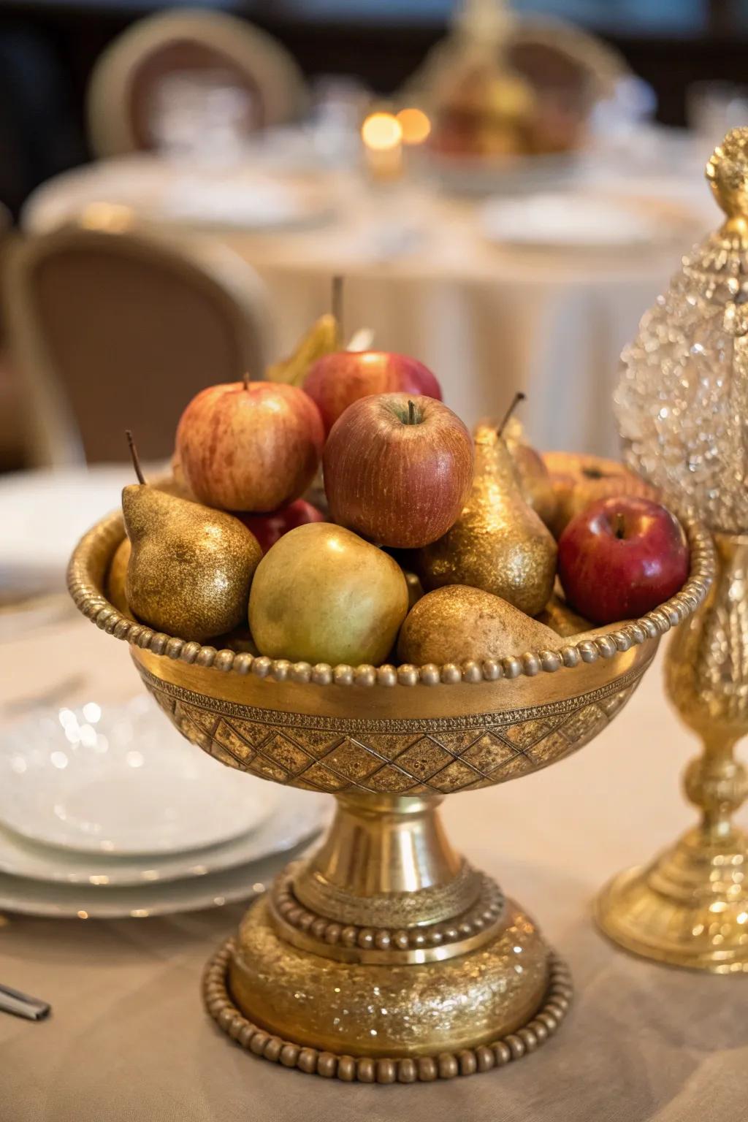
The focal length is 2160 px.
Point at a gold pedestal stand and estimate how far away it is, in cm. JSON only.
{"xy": [387, 852], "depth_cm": 110.5}
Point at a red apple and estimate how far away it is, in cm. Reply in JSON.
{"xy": [398, 469], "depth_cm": 102.3}
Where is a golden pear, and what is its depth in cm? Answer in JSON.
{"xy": [494, 535], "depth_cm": 106.1}
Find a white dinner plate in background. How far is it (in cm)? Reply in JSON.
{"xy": [584, 221], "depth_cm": 284.1}
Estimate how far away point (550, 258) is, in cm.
269.4
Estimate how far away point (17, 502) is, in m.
1.88
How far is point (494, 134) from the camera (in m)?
3.08
